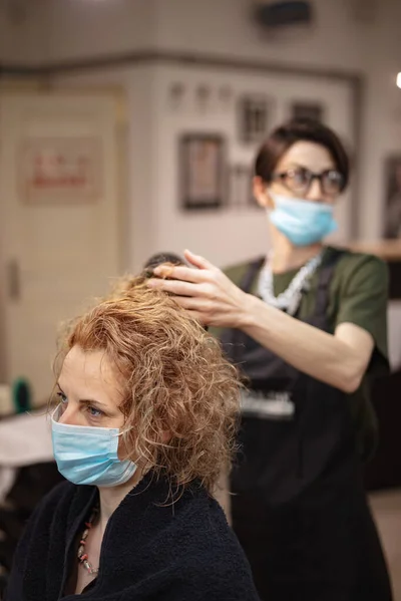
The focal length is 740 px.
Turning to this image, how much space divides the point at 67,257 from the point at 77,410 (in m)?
3.60

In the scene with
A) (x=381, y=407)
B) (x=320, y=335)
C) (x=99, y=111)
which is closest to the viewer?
(x=320, y=335)

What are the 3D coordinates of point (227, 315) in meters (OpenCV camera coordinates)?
(0.05, 0.03, 1.40)

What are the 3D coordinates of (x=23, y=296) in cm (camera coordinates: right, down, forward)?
(-113, -3, 477)

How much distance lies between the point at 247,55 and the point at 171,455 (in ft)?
13.4

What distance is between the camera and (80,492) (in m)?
1.38

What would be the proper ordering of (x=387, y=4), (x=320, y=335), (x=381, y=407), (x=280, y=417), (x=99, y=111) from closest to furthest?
(x=320, y=335) → (x=280, y=417) → (x=381, y=407) → (x=99, y=111) → (x=387, y=4)

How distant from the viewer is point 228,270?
193cm

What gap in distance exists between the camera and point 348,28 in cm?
546

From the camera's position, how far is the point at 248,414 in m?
1.81

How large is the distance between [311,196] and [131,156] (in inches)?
112

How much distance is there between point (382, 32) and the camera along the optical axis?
5655mm

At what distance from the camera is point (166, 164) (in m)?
4.46

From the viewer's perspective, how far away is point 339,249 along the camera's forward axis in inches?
72.6

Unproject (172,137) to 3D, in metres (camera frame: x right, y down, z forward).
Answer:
(-0.17, -0.98, 4.48)

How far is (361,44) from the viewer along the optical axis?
556cm

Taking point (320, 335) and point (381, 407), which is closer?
point (320, 335)

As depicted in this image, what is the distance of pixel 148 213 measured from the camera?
14.6 feet

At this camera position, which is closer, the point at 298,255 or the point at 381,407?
the point at 298,255

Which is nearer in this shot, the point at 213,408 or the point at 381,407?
the point at 213,408

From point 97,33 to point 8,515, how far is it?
10.7ft

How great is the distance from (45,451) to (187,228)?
2540mm

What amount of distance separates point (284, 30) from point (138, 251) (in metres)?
1.87
